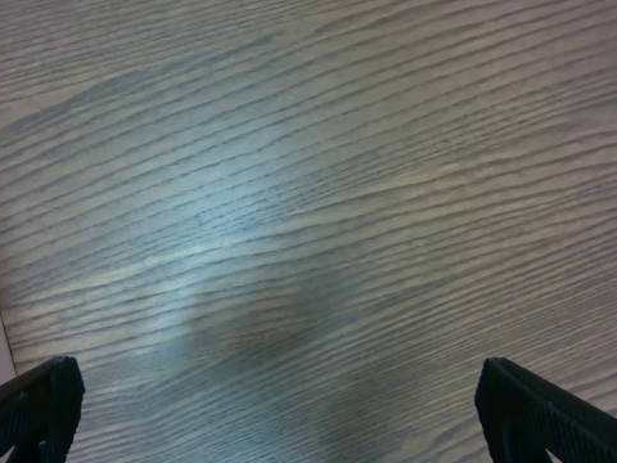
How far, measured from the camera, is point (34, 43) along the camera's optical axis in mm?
252

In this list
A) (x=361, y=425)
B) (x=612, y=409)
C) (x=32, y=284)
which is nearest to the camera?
(x=32, y=284)

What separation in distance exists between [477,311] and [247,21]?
0.248m

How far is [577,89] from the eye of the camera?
1.024 ft

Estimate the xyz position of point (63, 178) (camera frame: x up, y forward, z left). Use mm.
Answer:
(34, 250, 155)

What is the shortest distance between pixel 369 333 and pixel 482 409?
0.182m

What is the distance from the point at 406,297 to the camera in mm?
281

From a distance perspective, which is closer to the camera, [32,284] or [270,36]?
[32,284]

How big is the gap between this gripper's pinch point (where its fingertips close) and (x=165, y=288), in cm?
18.1

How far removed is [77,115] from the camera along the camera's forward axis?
0.254 metres

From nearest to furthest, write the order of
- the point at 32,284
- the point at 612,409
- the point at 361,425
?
the point at 32,284 < the point at 361,425 < the point at 612,409

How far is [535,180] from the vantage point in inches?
11.88

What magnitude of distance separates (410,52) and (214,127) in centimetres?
14.6

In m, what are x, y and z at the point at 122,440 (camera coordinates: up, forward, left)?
(-0.128, 0.245, 0.114)

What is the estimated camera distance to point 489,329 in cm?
28.9

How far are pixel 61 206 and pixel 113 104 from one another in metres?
0.073

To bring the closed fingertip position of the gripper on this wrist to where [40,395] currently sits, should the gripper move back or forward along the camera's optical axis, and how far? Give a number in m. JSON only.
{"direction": "back", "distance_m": 0.017}

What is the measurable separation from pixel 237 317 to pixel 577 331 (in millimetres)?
231

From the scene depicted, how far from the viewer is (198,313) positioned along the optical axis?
258 mm

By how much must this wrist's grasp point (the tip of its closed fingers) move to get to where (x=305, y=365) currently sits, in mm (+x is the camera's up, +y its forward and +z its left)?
(-51, 172, -6)

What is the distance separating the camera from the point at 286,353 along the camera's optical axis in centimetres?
26.6

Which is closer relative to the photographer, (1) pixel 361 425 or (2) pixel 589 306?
(1) pixel 361 425

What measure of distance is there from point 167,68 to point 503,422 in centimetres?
26.5

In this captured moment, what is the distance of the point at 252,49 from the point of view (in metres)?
0.275

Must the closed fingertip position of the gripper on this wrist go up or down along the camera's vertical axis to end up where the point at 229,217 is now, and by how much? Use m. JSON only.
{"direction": "up", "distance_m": 0.043}

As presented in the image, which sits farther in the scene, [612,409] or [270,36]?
[612,409]

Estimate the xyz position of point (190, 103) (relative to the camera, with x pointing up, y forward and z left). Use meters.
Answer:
(0.084, 0.266, 0.077)
